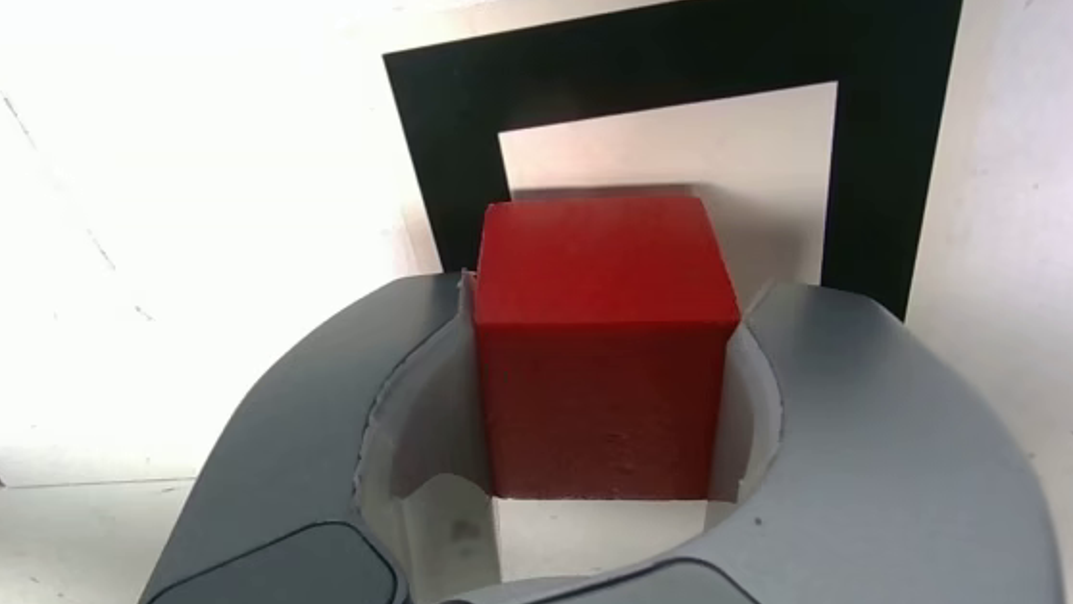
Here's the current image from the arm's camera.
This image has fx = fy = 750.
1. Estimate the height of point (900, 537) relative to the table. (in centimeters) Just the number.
9.6
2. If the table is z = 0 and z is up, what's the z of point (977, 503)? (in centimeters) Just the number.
9.2
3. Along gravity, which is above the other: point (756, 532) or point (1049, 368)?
point (756, 532)
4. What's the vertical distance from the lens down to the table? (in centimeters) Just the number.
13.8
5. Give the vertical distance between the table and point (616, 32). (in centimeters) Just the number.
0.0
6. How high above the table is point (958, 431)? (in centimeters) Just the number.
8.2
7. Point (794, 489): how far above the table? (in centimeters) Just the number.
9.1
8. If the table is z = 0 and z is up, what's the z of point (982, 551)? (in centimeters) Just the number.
9.7
